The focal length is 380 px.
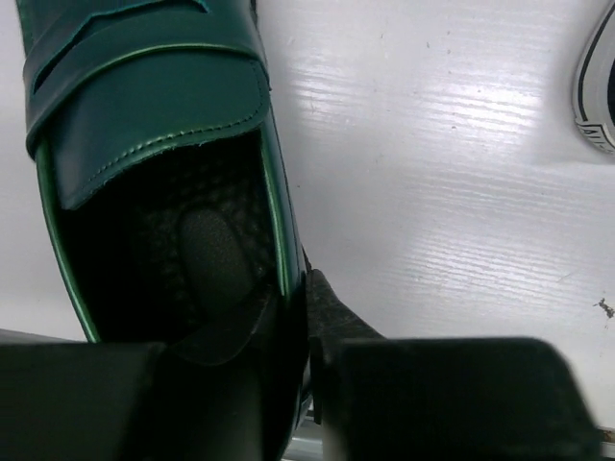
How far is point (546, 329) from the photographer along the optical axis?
20.6 centimetres

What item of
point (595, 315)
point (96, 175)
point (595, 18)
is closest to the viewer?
point (96, 175)

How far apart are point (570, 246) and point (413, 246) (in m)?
0.081

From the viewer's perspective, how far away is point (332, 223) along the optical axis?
0.662 ft

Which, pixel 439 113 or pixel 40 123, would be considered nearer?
pixel 40 123

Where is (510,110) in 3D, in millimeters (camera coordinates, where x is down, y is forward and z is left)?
(-61, 183, -98)

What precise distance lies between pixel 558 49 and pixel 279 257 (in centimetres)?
16.9

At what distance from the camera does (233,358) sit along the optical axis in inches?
2.46

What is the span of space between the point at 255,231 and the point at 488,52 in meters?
0.139

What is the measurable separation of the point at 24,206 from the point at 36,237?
0.062 feet

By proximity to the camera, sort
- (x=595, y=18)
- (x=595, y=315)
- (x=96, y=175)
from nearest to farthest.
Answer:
(x=96, y=175)
(x=595, y=18)
(x=595, y=315)

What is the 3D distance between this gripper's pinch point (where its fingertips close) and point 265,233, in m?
0.024

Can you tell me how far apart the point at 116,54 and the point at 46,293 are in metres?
0.185

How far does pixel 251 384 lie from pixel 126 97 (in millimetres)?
78

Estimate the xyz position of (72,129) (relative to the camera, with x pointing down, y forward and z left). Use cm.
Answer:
(-2.9, 10.2, 6.5)

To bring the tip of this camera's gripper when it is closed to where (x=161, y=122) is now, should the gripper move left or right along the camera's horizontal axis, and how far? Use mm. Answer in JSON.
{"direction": "left", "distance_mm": 32}

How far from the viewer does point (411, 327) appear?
0.694 ft

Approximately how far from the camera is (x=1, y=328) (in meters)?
0.233

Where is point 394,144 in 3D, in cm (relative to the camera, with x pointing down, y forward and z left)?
(-4.6, 19.0, -4.3)

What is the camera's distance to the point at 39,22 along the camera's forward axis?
117 millimetres

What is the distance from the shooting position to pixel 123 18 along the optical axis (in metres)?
0.105

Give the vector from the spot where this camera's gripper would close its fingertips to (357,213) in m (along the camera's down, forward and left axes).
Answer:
(-0.028, 0.050, -0.031)

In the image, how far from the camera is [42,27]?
0.116 m

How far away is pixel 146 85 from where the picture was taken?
0.318 ft

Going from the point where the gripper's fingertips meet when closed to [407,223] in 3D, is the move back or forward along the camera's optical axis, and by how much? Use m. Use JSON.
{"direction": "forward", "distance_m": 0.049}

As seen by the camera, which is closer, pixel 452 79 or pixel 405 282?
pixel 452 79

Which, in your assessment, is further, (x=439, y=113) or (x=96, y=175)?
(x=439, y=113)
